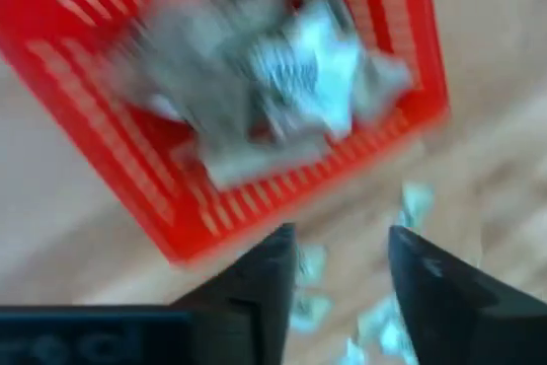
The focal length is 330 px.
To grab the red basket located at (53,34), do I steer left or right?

left

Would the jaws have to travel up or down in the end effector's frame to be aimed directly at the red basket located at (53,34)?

up

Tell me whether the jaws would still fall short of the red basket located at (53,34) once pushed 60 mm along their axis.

no

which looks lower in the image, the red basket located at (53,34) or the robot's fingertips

the robot's fingertips

